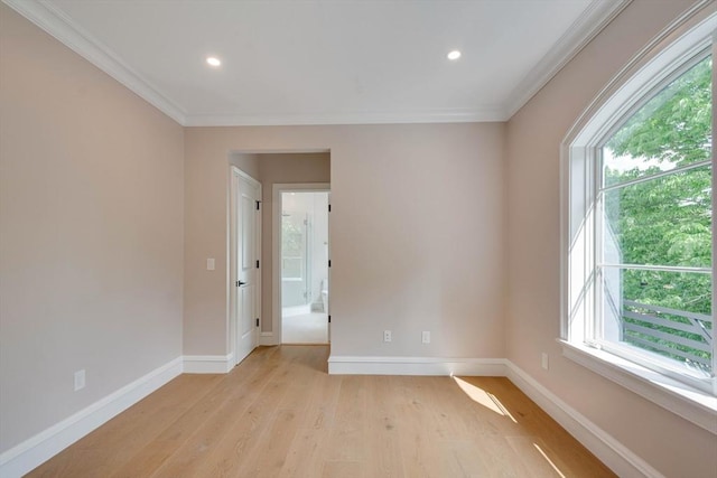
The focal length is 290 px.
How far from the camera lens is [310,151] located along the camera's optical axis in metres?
3.05

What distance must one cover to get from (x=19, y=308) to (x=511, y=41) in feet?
11.1

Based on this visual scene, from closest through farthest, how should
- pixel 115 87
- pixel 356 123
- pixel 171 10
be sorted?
pixel 171 10
pixel 115 87
pixel 356 123

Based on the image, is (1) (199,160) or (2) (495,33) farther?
(1) (199,160)

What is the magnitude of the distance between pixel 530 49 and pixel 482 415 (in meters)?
2.71

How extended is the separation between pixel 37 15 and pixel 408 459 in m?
3.38

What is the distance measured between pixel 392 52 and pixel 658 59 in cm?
144

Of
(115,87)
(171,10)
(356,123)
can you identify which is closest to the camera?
(171,10)

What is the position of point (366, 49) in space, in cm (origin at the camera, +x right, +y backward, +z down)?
(6, -198, -131)

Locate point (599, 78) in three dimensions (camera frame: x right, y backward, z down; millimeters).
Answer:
(1459, -1723, -968)

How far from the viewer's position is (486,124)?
2887 millimetres

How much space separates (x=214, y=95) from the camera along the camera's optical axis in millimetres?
2607

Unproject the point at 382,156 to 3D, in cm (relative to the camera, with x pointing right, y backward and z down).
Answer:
(25, -293, -85)

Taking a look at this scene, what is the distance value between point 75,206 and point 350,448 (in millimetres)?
2383

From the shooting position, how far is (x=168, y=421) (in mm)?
2102

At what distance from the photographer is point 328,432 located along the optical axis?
196 cm

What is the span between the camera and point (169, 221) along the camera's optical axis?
9.09 feet

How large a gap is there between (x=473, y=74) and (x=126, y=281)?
10.6 feet

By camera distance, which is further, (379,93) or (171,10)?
(379,93)

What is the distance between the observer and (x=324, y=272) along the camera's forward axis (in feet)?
21.9

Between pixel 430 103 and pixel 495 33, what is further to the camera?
pixel 430 103

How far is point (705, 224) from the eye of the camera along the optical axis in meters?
1.30

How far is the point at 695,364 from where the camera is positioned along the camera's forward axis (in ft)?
4.43
